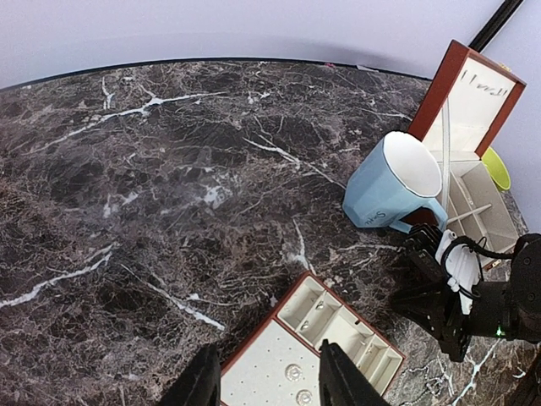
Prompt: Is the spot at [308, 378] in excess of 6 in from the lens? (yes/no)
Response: yes

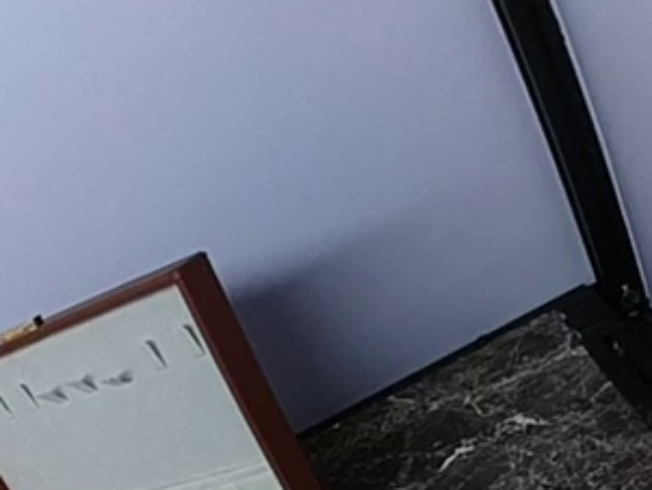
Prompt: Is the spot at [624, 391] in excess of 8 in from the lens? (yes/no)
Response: yes

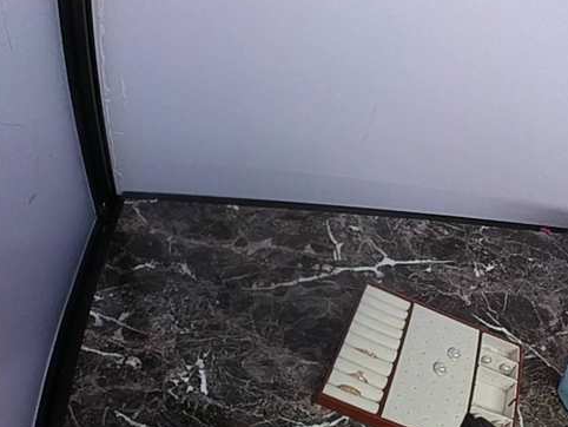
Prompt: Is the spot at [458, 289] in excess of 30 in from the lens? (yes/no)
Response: no

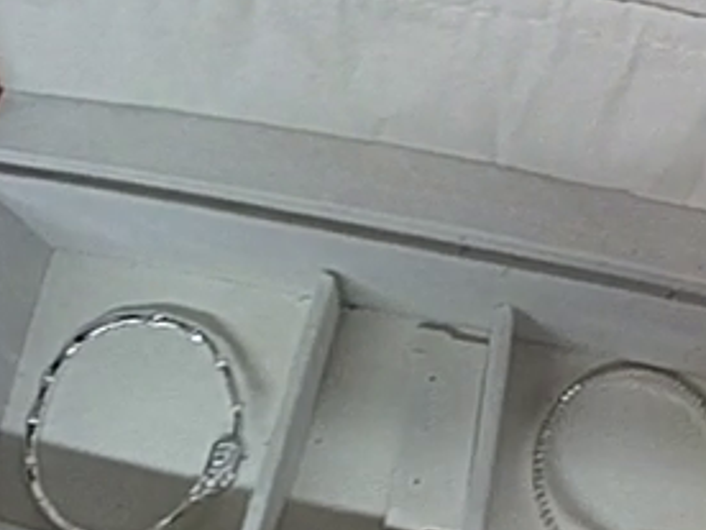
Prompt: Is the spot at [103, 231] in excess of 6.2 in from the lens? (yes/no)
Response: yes

